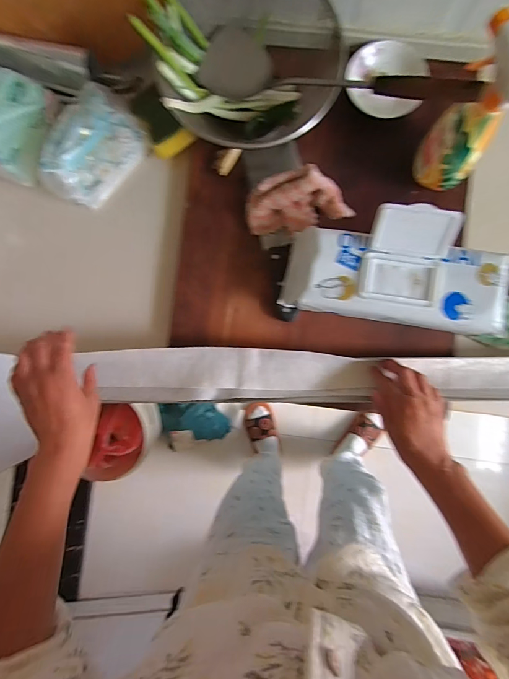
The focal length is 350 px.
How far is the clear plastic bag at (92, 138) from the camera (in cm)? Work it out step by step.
Edge pixels: (123, 101), (47, 190)
True size ~ 17.5 cm
Size in pixels = sqrt((123 - 47)**2 + (190 - 101)**2) = 117 px
Depth = focal length * true size / size in pixels = 350 * 17.5 / 117 = 52.4 cm
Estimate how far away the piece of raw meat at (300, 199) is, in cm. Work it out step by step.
Edge pixels: (245, 218), (341, 190)
True size ~ 14.5 cm
Size in pixels = sqrt((341 - 245)**2 + (218 - 190)**2) = 100 px
Depth = focal length * true size / size in pixels = 350 * 14.5 / 100 = 50.8 cm
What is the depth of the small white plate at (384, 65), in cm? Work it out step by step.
Edge pixels: (344, 73), (429, 73)
True size ~ 12.7 cm
Size in pixels = 429 - 344 = 85 px
Depth = focal length * true size / size in pixels = 350 * 12.7 / 85 = 52.3 cm
